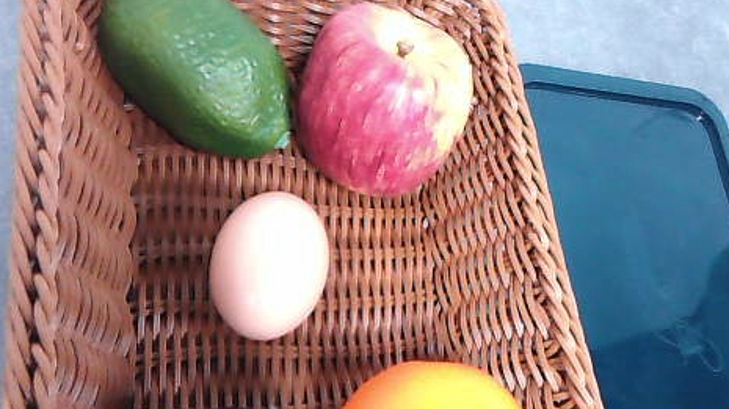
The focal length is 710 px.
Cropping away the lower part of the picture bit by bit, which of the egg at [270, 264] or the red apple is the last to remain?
The red apple

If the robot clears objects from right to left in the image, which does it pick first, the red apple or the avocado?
The red apple

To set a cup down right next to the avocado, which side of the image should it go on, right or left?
Left

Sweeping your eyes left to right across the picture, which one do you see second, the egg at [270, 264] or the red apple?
The red apple

